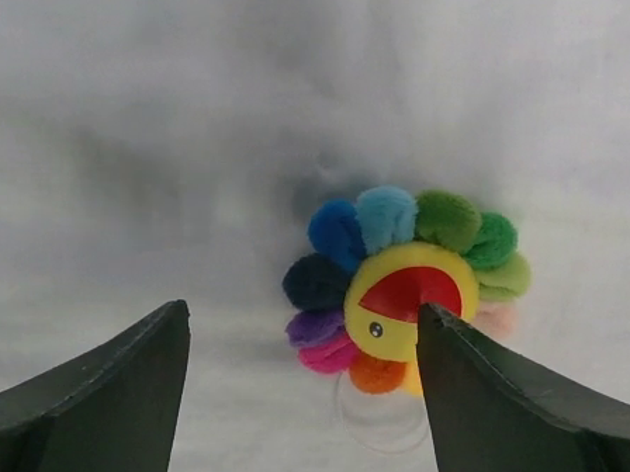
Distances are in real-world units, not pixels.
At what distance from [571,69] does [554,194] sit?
3.8 centimetres

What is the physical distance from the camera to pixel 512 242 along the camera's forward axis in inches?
6.07

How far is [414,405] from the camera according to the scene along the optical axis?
18.3 cm

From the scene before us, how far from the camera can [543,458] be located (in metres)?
0.070

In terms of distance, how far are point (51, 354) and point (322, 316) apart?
88 millimetres

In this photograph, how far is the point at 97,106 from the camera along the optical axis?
0.524ft

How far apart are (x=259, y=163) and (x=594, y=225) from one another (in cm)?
10.8

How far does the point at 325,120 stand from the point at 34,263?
99mm

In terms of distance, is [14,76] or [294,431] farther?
[294,431]

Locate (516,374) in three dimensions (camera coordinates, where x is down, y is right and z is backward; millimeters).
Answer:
(24, 35, -94)

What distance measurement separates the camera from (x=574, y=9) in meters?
0.166

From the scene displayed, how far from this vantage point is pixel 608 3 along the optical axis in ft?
0.545

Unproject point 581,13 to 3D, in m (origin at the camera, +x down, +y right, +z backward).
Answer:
(-0.066, 0.079, -0.166)

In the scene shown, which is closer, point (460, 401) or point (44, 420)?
point (44, 420)

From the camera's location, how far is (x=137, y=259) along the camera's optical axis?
168 millimetres

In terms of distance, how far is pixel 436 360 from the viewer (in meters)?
0.127

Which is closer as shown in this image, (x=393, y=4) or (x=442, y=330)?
(x=442, y=330)
